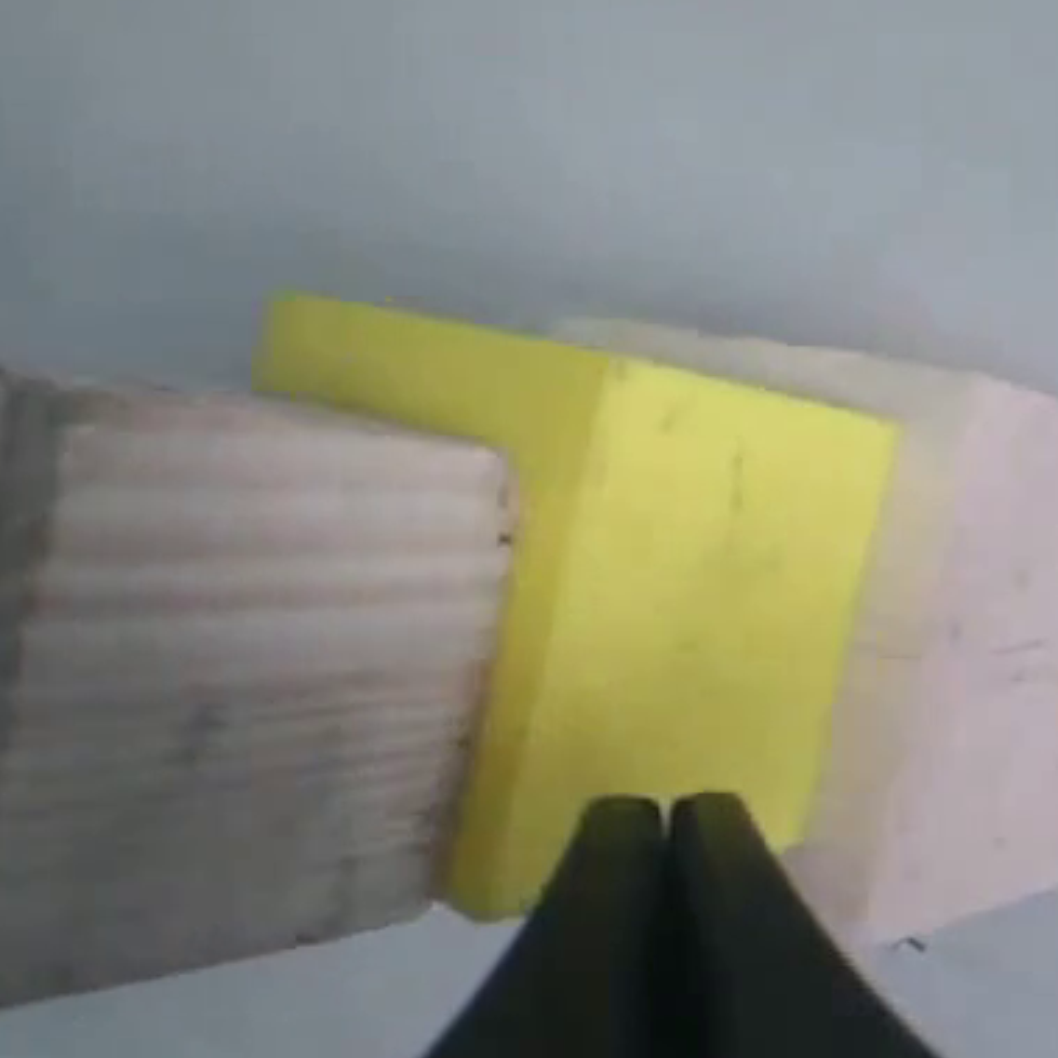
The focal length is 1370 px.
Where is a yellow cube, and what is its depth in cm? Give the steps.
Pixel: (699, 512)
Endpoints: (465, 911), (588, 349)
Span in pixels = √((588 − 465)² + (911 − 349)²) = 575 px
Actual span ≈ 5.9 cm
Depth = focal length × actual span ÷ span in pixels = 1370 × 5.9 ÷ 575 = 14.1 cm
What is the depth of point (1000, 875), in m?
0.211
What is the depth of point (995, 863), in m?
0.210
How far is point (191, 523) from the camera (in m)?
0.113
